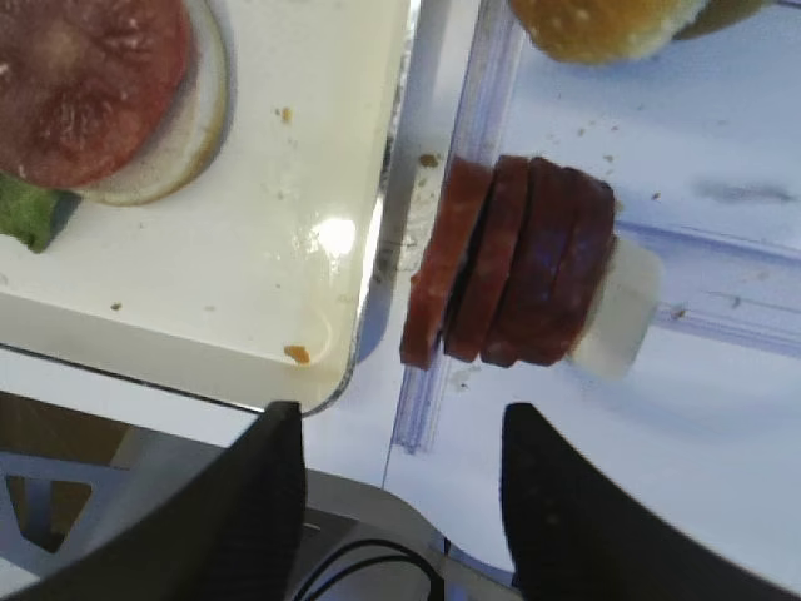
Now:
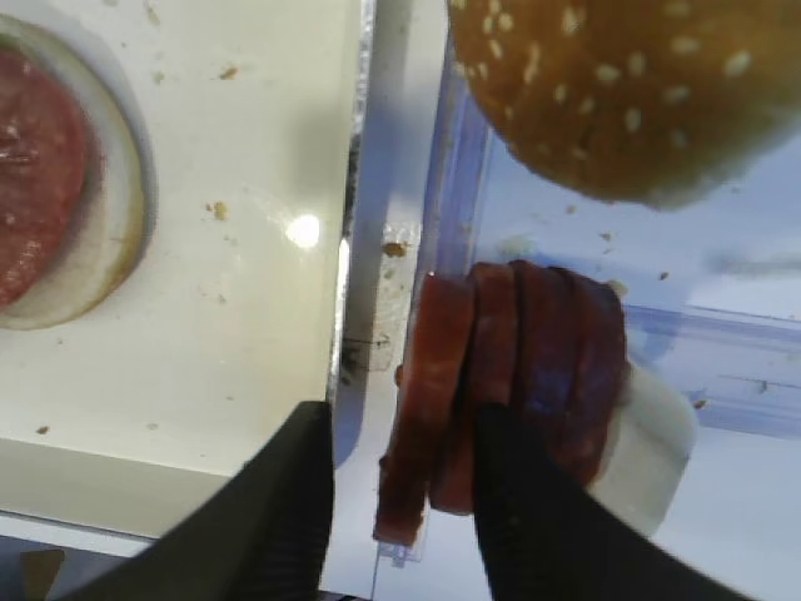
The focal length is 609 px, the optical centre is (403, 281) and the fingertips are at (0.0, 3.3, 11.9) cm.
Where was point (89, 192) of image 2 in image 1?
[185, 85]
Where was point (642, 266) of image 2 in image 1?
[639, 186]
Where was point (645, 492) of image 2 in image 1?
[620, 337]
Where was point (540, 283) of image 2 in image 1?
[549, 168]
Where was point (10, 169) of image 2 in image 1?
[130, 54]
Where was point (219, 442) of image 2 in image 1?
[265, 327]
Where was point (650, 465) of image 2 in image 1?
[625, 312]
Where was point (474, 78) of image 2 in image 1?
out of view
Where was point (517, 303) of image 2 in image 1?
[529, 177]
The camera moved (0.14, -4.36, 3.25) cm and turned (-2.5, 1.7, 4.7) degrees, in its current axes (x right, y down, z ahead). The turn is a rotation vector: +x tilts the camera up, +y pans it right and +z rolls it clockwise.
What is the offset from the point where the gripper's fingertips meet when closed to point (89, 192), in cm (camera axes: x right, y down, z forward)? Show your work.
Match in image 1: (185, 85)
Lens distortion: small
Without the rotation = (185, 85) rotated by (2.5, -1.7, -4.7) degrees = (144, 73)
Shift in y = 73 − 192 = -119 px
Pixels from centre = 73 − 281 = -208 px
Depth = (focal length × move down − pixels from centre × move ahead) / shift = (609 × (-4.36) − (-208) × 3.25) / (-119) = (-2655.24 − (-676)) / (-119) = -1979.24 / (-119) = 16.6 cm
Right of the camera = (x − centre x) × depth / focal length = (89 − 403) × 16.6 / 609 = -8.6 cm
Down from the camera = (y − centre y) × depth / focal length = (192 − 281) × 16.6 / 609 = -2.4 cm
Offset = (right, down, depth) − fingertips = (-8.6, -2.4, 16.6) − (0.0, 3.3, 11.9) = (-8.6, -5.7, 4.7) cm
Would closing now pinch that exact spot? no
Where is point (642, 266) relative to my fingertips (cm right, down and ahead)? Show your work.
Match in image 1: (639, 186)
Lens distortion: small
Without the rotation = (639, 186) rotated by (2.5, -1.7, -4.7) degrees = (611, 141)
Shift in y = 141 − 266 = -125 px
Pixels from centre = 141 − 281 = -140 px
Depth = (focal length × move down − pixels from centre × move ahead) / shift = (609 × (-4.36) − (-140) × 3.25) / (-125) = (-2655.24 − (-455)) / (-125) = -2200.24 / (-125) = 17.6 cm
Right of the camera = (x − centre x) × depth / focal length = (642 − 403) × 17.6 / 609 = 6.9 cm
Down from the camera = (y − centre y) × depth / focal length = (266 − 281) × 17.6 / 609 = -0.4 cm
Offset = (right, down, depth) − fingertips = (6.9, -0.4, 17.6) − (0.0, 3.3, 11.9) = (6.9, -3.7, 5.7) cm
Would closing now pinch that exact spot? no
